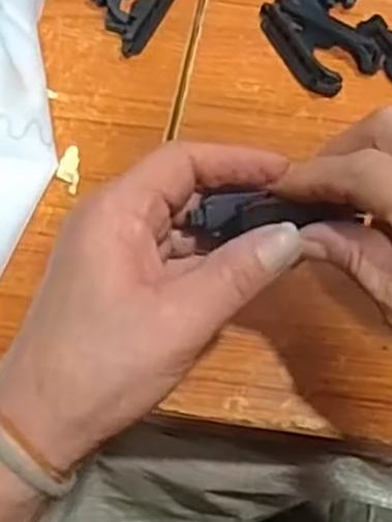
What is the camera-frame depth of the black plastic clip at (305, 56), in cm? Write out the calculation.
Edge pixels: (260, 9), (335, 96)
Physical size across the view ≈ 7.0 cm
Size in pixels = √((335 - 260)² + (96 - 9)²) = 115 px
Focal length ≈ 780 px
Depth = focal length × physical size / size in pixels = 780 × 7.0 / 115 = 47.5 cm
